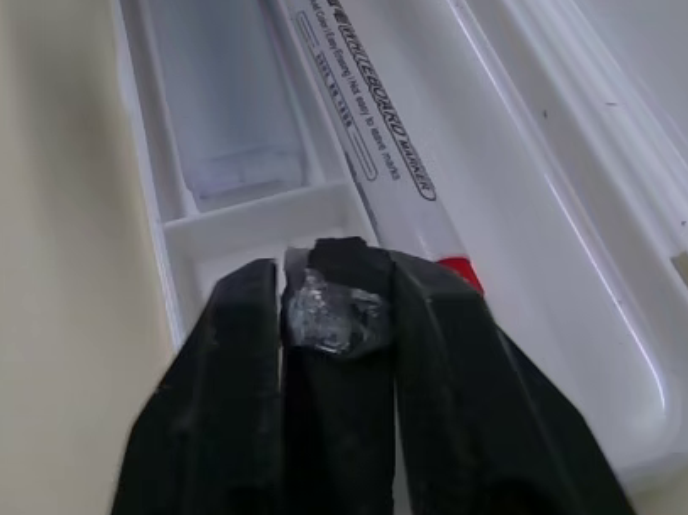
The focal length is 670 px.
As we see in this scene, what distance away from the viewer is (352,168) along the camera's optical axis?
14.0 centimetres

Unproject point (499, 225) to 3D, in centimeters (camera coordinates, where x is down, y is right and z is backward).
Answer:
(-0.7, 3.3, -14.7)

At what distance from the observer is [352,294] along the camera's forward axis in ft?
0.30

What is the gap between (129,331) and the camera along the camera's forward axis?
13.8 cm

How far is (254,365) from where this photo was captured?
0.07 metres

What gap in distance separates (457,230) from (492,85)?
0.130ft

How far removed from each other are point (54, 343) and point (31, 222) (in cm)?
3.0

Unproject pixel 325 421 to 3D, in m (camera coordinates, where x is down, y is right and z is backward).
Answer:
(0.021, -0.003, -0.085)

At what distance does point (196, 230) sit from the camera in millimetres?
137

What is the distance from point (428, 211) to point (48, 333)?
8.4cm

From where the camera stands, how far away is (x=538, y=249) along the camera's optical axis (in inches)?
5.67

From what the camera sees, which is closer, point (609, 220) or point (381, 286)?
point (381, 286)

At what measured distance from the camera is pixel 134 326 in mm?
138

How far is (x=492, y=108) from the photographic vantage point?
15.6cm

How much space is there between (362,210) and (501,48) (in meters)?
0.06

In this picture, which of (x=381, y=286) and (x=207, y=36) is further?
(x=207, y=36)

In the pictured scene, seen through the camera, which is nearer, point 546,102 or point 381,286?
point 381,286
